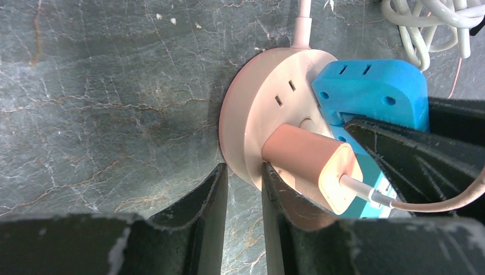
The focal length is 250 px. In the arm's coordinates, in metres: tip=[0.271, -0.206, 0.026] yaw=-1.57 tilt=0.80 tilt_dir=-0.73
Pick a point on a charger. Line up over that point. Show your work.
Charger: at (311, 163)
Going straight down, the gripper lands at: (243, 169)
Error right in the picture ≈ 0.012 m
Error up in the picture ≈ 0.015 m
Picture right, in the arm's axes = (cos(yaw), sin(yaw)) = (cos(-1.57), sin(-1.57)) = (0.001, -1.000)
Picture up, in the arm's axes = (-sin(yaw), cos(yaw)) = (1.000, 0.001)
Move = error right * picture right + error up * picture up = 0.012 * (0.001, -1.000) + 0.015 * (1.000, 0.001) = (0.015, -0.012) m
Goal = tip + move = (0.271, -0.206) + (0.015, -0.012) = (0.286, -0.218) m
Length of the move = sqrt(0.015^2 + (-0.012)^2) = 0.019 m
Lined up already (within 0.02 m)? 0.019 < 0.02, so yes
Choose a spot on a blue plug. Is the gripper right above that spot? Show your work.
Blue plug: at (372, 91)
Going straight down, the gripper lands at: (243, 169)
Error right in the picture ≈ 0.044 m
Error up in the picture ≈ 0.048 m
Picture right, in the arm's axes = (cos(yaw), sin(yaw)) = (cos(-1.57), sin(-1.57)) = (0.001, -1.000)
Picture up, in the arm's axes = (-sin(yaw), cos(yaw)) = (1.000, 0.001)
Move = error right * picture right + error up * picture up = 0.044 * (0.001, -1.000) + 0.048 * (1.000, 0.001) = (0.048, -0.044) m
Goal = tip + move = (0.271, -0.206) + (0.048, -0.044) = (0.319, -0.250) m
Length of the move = sqrt(0.048^2 + (-0.044)^2) = 0.065 m
Lined up (within 0.02 m)? 0.065 >= 0.02, so no
